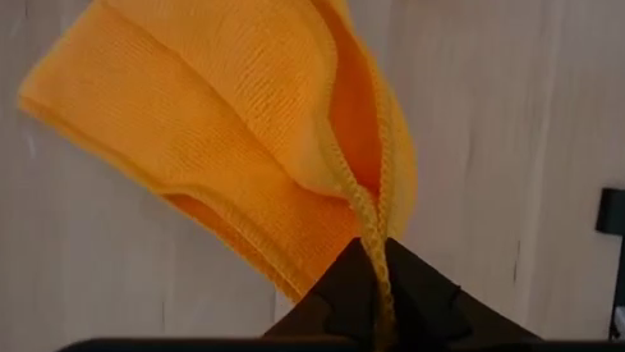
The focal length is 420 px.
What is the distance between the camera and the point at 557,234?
0.22 meters

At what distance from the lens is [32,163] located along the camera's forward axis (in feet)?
0.57

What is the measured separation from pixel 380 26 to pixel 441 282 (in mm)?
149

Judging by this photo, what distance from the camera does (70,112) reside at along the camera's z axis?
0.17 meters

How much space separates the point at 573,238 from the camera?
0.22 metres

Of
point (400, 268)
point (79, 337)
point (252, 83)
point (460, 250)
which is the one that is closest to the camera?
point (400, 268)

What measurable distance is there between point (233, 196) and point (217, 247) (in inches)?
1.45

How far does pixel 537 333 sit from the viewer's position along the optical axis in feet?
0.74

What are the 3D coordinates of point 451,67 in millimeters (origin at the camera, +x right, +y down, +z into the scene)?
(69, -54, 202)

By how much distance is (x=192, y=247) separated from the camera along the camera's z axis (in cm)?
18.7

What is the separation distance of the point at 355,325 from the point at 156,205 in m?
0.14

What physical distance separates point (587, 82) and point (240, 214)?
0.20 meters

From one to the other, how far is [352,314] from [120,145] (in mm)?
141

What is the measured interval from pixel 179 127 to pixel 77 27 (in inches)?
2.19

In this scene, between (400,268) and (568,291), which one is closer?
(400,268)

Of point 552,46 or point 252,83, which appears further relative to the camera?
point 552,46

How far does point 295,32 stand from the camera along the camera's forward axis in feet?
0.50

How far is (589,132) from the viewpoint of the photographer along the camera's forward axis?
0.22m

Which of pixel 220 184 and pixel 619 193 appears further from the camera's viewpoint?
pixel 619 193

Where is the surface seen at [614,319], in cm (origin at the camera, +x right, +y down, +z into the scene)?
(17.9, 8.5, 23.0)

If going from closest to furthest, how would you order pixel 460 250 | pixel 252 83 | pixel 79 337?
pixel 252 83, pixel 79 337, pixel 460 250

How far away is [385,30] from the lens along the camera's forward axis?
0.638 feet

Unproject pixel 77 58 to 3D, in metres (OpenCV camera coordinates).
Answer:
(-0.093, -0.046, 0.170)
